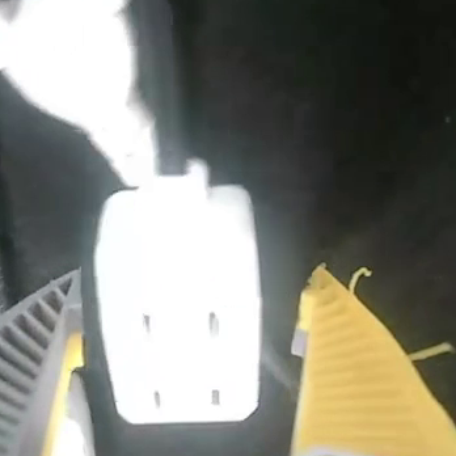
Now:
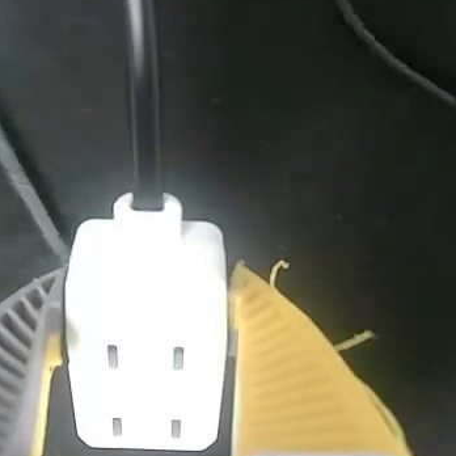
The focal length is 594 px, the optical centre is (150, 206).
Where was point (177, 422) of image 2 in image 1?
moved
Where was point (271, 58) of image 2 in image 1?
out of view
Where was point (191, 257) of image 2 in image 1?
moved
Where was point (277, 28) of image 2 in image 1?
out of view
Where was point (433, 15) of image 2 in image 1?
out of view
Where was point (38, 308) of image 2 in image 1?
on the gripper
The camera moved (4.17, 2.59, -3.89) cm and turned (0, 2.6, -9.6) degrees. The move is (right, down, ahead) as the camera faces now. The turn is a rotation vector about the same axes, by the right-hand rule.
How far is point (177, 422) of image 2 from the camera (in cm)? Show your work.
In image 1: it moved, so can't triangulate
Depth ≈ 13.1 cm
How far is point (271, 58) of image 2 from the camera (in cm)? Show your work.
In image 1: out of view, so can't triangulate
Depth ≈ 15.4 cm
